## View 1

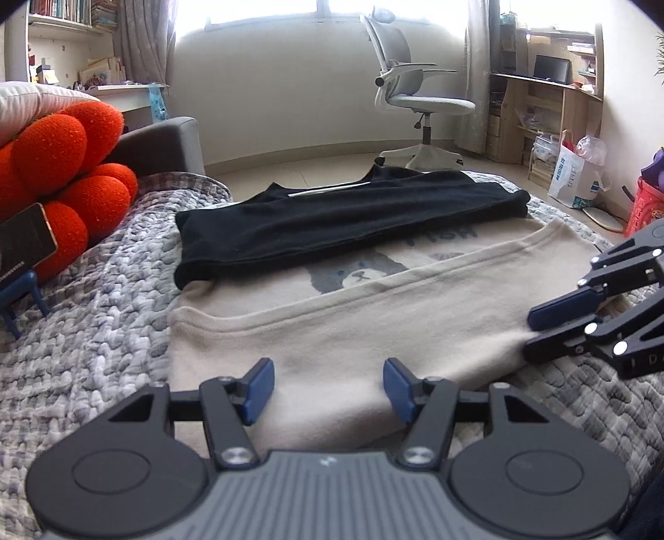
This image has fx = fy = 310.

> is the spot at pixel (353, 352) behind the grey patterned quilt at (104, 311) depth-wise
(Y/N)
N
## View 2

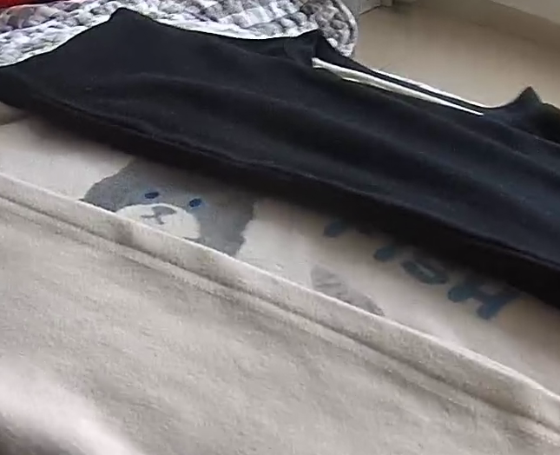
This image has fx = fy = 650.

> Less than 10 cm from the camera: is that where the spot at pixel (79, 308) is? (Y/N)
N
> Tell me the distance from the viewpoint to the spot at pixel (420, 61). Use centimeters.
168.1 cm
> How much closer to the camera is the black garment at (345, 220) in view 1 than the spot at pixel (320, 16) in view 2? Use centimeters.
39.2 cm
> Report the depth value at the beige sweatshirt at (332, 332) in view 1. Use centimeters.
19.2 cm
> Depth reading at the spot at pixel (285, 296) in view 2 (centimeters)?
21.7 cm
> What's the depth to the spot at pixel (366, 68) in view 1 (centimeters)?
173.3 cm
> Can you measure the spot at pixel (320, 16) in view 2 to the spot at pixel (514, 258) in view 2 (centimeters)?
51.5 cm
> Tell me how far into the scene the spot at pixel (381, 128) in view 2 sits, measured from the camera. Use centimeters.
31.7 cm
